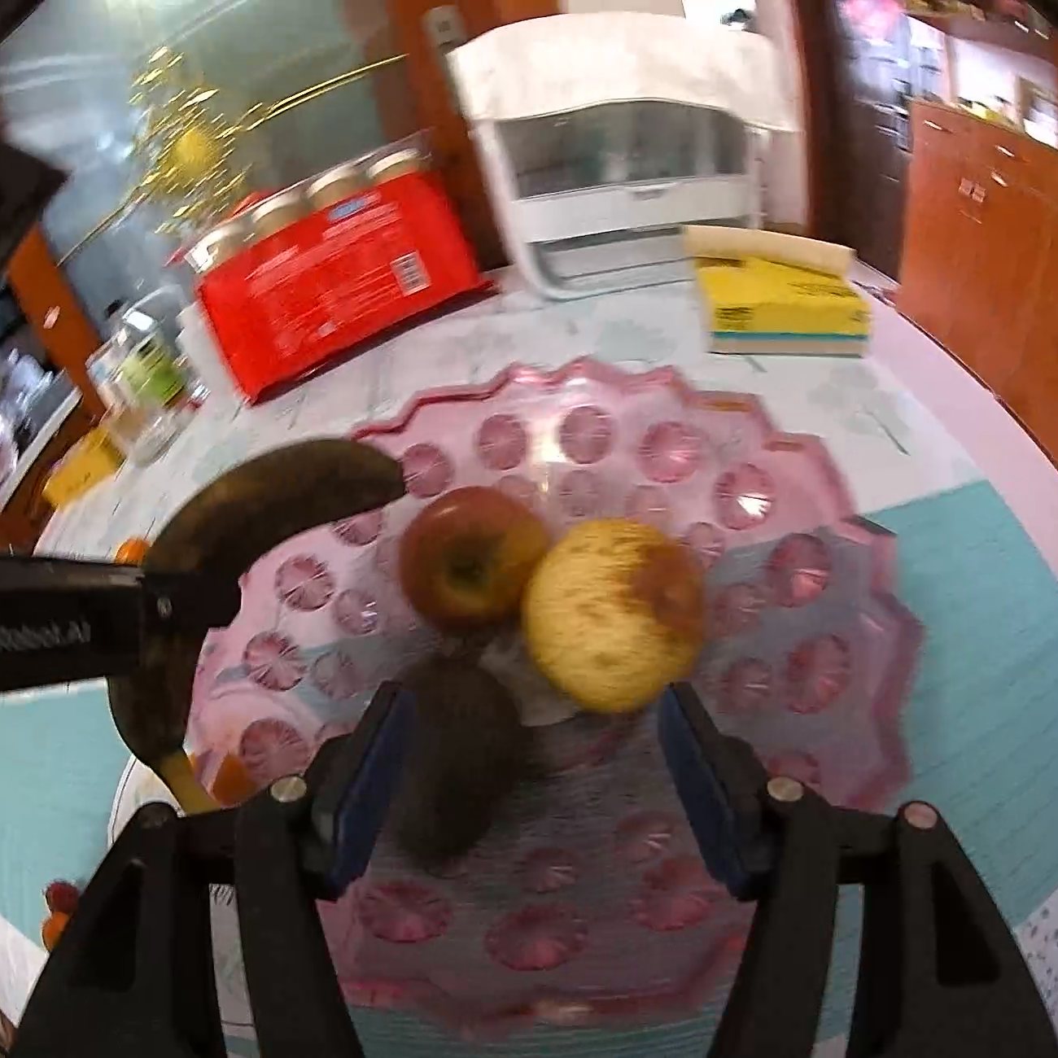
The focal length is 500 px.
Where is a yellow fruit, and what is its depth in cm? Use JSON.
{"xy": [616, 596], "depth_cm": 15.8}
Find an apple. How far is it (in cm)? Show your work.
Position in the image: (467, 560)
Edges: (434, 624), (500, 491)
Size in pixels = sqrt((500 - 434)**2 + (624 - 491)**2) = 148 px
Actual size ~ 6.1 cm
Depth = focal length * actual size / size in pixels = 500 * 6.1 / 148 = 20.6 cm
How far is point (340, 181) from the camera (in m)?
0.381
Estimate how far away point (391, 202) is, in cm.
39.4
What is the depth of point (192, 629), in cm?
12.3
